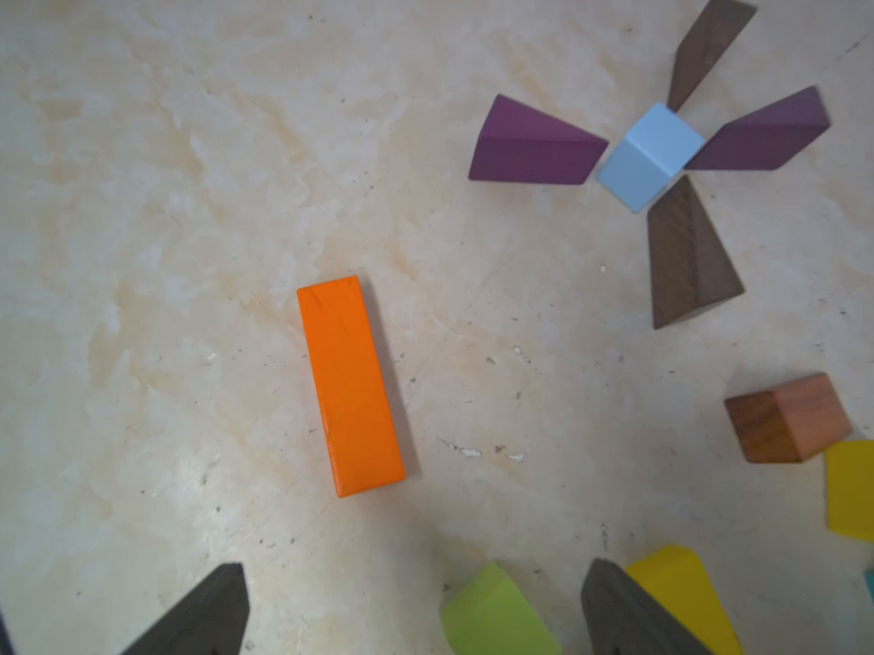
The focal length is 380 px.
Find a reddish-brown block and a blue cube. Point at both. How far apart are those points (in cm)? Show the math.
Reddish-brown block: pixel (790, 421), depth ≈ 16.1 cm
Blue cube: pixel (659, 143), depth ≈ 18.0 cm
Gap across the image ≈ 12.8 cm
Depth gap = 18.0 - 16.1 = 1.9 cm
Total distance = √(gap across the image² + depth gap²) = √(12.8² + 1.9²) = 12.9 cm
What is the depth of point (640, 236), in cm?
20.3
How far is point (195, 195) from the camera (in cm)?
19.5
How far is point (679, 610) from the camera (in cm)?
14.9
